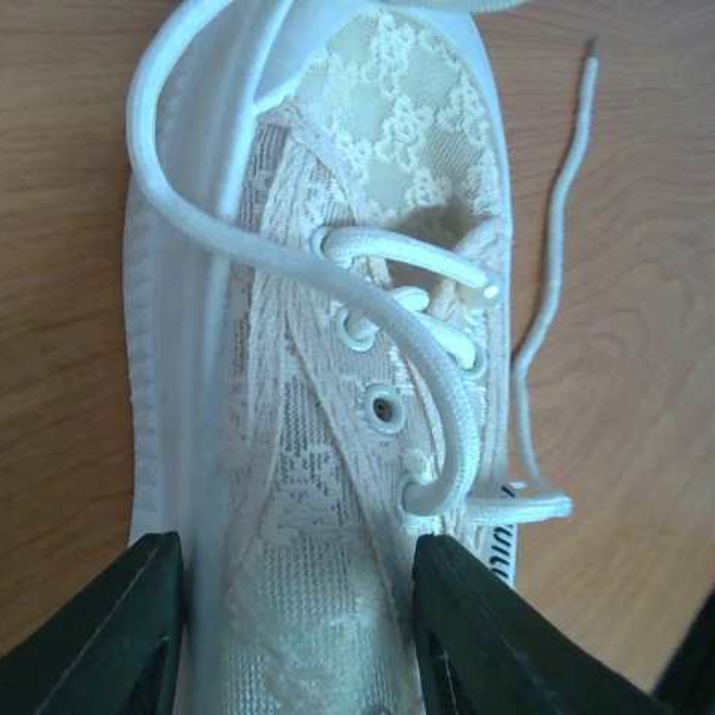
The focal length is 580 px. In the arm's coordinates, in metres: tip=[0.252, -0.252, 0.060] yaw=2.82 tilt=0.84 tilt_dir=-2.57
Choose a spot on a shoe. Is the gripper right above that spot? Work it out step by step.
Shoe: at (316, 447)
Going straight down, the gripper lands at: (299, 570)
Gap right in the image ≈ -0.004 m
Gap up in the image ≈ 0.020 m
Image right, in the arm's axes = (cos(yaw), sin(yaw)) = (cos(2.82), sin(2.82)) = (-0.949, 0.316)
Image up, in the arm's axes = (-sin(yaw), cos(yaw)) = (-0.316, -0.949)
Move = gap right × image right + gap up × image up = -0.004 × (-0.949, 0.316) + 0.020 × (-0.316, -0.949) = (-0.003, -0.020) m
Target = tip + move = (0.252, -0.252) + (-0.003, -0.020) = (0.249, -0.272) m
Length of the move = √((-0.003)² + (-0.020)²) = 0.02022 m
Lined up (within 0.02 m)? 0.02022 ≥ 0.02, so no
